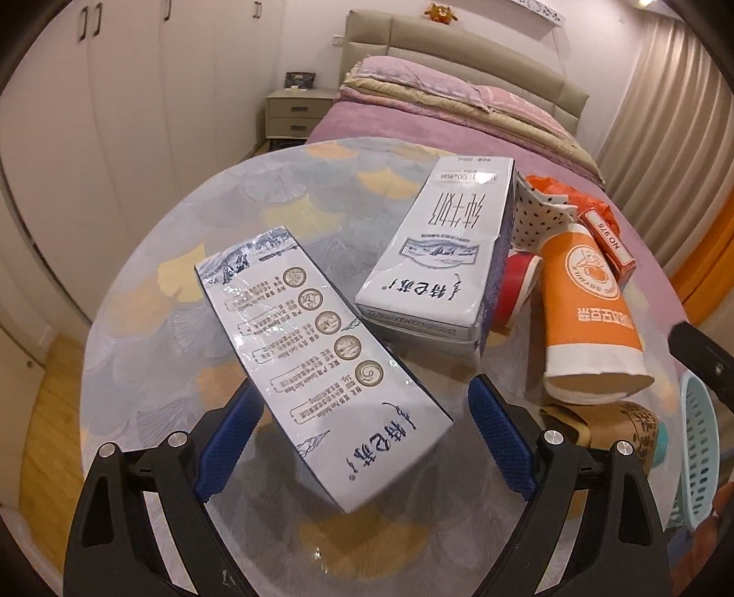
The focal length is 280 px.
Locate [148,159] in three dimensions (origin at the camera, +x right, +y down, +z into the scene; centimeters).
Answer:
(-80.4, -53.4, 70.0)

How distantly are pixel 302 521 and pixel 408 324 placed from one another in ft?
0.345

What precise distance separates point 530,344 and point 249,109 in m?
1.967

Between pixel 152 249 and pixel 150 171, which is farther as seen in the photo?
pixel 150 171

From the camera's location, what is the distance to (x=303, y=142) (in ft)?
5.630

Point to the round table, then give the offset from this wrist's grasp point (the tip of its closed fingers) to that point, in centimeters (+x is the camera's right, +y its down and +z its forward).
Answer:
[151, 294], offset (-14.9, -4.2, 2.3)

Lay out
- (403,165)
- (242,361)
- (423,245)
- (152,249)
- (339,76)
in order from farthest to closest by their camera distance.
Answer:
(339,76) > (403,165) > (152,249) > (423,245) > (242,361)

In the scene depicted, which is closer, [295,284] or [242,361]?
[242,361]

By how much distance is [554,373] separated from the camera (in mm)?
116

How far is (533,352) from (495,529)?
12.0 cm

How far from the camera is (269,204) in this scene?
8.33 inches

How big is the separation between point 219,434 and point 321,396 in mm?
44

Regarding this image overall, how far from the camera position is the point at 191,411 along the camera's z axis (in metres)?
0.120

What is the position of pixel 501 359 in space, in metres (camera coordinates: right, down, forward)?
(0.086, 0.035, 0.165)

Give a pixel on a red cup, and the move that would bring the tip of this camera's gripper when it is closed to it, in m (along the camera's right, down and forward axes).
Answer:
(516,289), offset (0.088, -0.044, 0.020)

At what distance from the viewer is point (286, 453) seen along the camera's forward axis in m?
0.119

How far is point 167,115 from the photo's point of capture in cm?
69.8

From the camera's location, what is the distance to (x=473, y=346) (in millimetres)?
112

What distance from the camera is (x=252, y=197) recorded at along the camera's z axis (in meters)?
0.214
